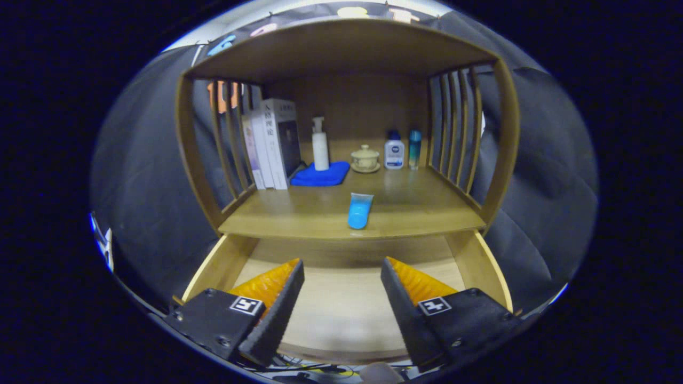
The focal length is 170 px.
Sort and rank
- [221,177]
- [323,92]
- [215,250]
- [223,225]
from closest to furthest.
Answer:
[215,250] < [223,225] < [323,92] < [221,177]

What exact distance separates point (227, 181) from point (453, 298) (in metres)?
0.43

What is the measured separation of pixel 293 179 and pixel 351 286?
33.5cm

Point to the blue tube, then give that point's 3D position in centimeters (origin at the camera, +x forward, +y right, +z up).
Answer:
(359,210), at (27.1, 2.2, -3.0)

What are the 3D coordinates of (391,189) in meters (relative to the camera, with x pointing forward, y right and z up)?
(0.395, 0.106, 0.013)

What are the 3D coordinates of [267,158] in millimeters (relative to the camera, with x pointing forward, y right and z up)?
(385, -196, 103)

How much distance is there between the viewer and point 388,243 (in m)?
0.38

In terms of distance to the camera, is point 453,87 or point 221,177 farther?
point 221,177

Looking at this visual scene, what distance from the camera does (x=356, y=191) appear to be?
1.311 ft

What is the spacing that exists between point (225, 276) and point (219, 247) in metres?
0.07

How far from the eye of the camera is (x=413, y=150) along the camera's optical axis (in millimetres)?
496

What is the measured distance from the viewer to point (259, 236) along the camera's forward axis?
264 mm

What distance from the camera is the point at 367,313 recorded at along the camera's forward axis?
224 mm

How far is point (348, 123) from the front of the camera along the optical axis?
19.03 inches

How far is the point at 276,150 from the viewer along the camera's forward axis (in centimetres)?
37.4

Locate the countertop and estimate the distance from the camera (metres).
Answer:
[416, 205], 0.323 metres

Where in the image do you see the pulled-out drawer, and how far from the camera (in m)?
(347, 304), 0.246 m

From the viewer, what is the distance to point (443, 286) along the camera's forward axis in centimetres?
8.3

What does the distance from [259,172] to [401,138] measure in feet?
1.43

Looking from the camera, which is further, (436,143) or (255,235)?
(436,143)
